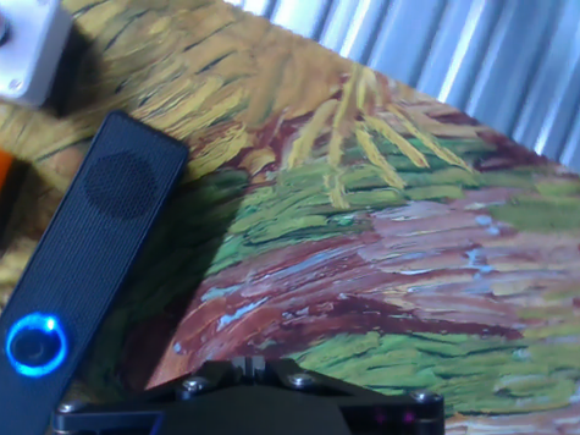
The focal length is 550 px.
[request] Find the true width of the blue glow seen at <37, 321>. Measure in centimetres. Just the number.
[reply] 3.6
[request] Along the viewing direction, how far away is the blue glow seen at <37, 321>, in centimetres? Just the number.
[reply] 34.2
